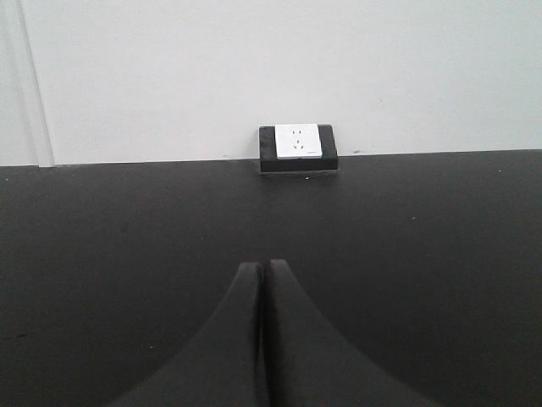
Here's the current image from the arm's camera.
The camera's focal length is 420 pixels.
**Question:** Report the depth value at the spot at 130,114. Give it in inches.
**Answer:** Around 32.8 in.

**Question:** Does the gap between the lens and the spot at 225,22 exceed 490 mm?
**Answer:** Yes.

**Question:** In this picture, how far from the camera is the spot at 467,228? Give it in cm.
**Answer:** Around 55.8 cm.

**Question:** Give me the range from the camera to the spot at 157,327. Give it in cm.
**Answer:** Around 39.3 cm.

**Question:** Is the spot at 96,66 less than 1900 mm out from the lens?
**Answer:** Yes.

